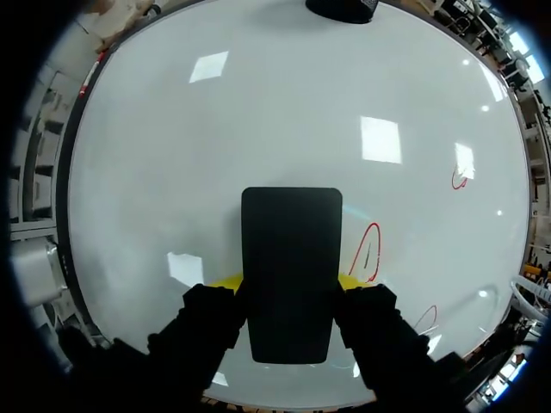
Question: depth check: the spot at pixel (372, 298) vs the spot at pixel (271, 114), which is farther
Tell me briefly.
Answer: the spot at pixel (271, 114)

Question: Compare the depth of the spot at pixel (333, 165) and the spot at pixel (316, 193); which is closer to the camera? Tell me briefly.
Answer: The spot at pixel (316, 193), by the look of it.

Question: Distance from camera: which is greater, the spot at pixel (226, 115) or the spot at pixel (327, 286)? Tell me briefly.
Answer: The spot at pixel (226, 115) is the farther one.

